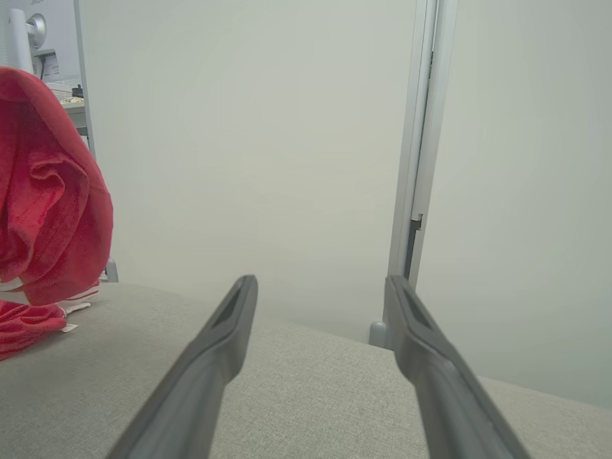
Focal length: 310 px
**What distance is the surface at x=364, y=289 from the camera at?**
The estimated depth of the surface at x=364, y=289 from the camera is 28.5 inches.

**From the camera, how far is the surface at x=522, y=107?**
The surface at x=522, y=107 is at a depth of 21.1 inches.

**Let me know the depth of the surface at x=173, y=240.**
Measured from the camera, the surface at x=173, y=240 is 38.0 inches away.

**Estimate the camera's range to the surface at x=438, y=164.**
The surface at x=438, y=164 appears at a camera distance of 24.1 inches.

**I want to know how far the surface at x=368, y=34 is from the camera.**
The image puts the surface at x=368, y=34 at a depth of 24.8 inches.

